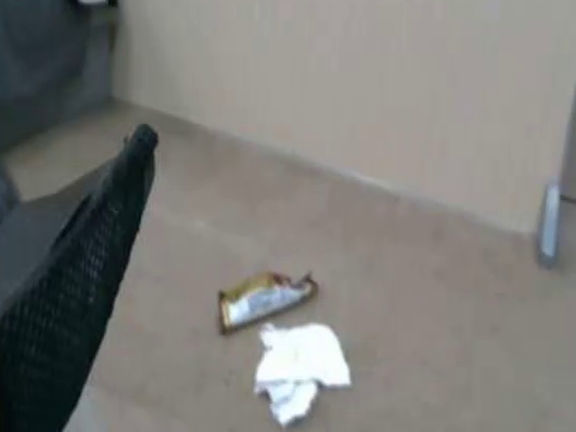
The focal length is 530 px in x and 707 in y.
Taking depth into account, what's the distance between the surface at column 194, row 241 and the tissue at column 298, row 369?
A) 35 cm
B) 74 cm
A)
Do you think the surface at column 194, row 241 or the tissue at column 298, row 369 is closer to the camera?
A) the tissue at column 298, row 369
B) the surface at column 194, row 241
A)
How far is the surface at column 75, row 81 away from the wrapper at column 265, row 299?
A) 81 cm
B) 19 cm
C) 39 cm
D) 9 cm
A)
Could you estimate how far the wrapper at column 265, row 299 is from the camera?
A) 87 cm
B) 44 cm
A)
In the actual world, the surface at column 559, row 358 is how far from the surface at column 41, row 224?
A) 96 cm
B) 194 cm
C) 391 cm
A)
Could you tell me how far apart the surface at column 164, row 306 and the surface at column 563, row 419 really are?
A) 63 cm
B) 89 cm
A)
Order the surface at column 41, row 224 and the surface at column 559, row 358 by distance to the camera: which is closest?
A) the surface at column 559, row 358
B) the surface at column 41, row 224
B)
